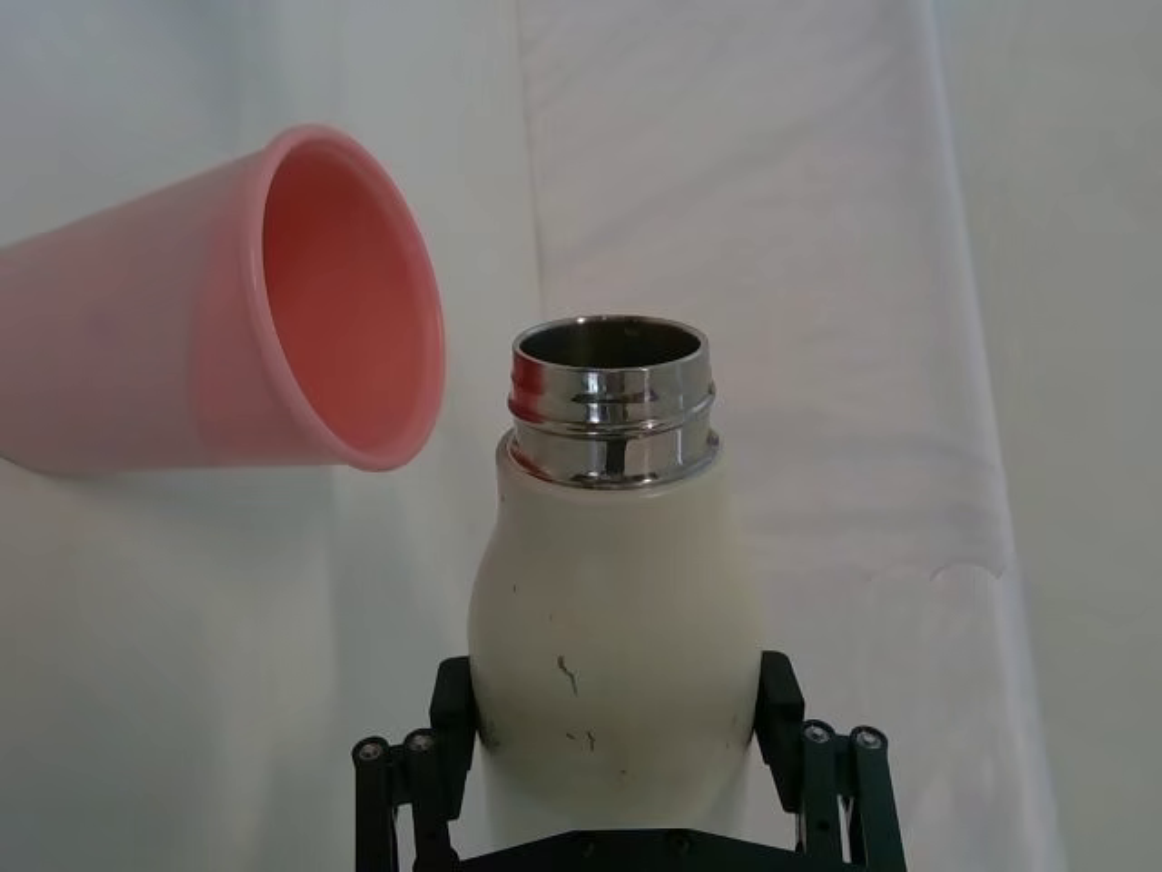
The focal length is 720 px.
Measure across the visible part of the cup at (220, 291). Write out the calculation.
Physical size ≈ 5.4 cm
Endpoints: (219, 167), (223, 465)
Apparent size = sqrt((223 - 219)^2 + (465 - 167)^2) = 298 px
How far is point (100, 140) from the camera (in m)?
0.18
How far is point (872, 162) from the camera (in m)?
0.48
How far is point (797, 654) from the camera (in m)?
0.47
